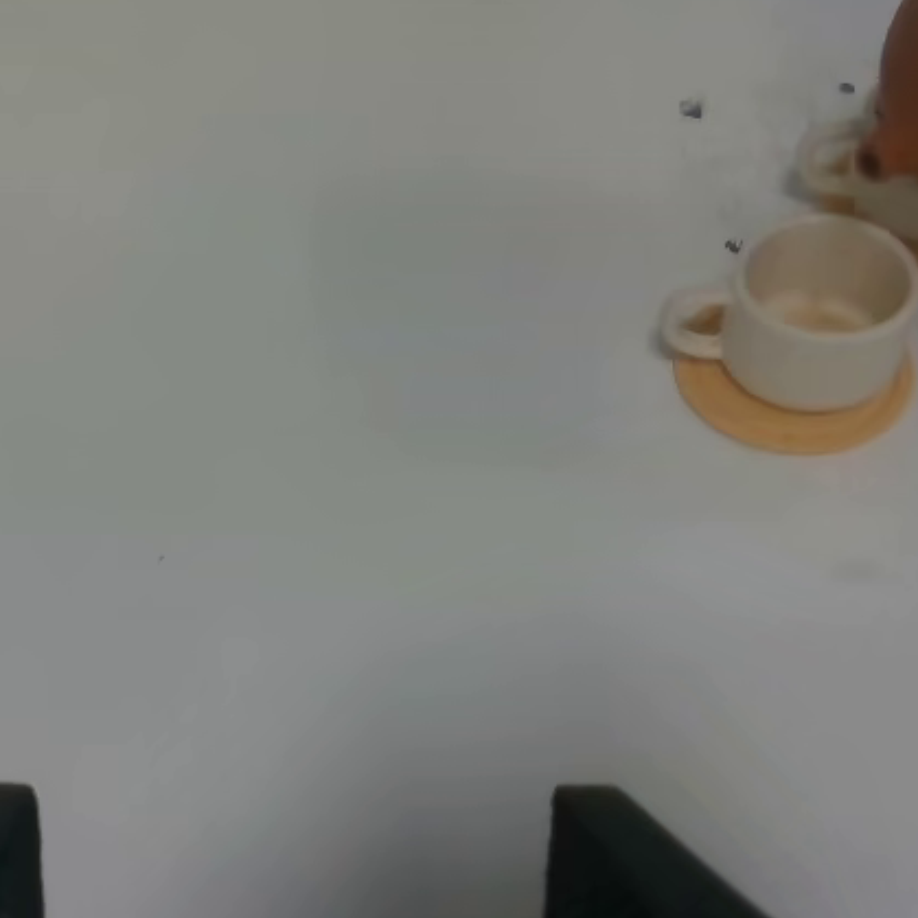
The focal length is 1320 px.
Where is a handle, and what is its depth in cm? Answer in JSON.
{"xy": [684, 303], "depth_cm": 40.6}
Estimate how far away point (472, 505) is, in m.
0.401
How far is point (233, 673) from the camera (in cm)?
37.8
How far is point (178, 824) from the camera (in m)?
0.353
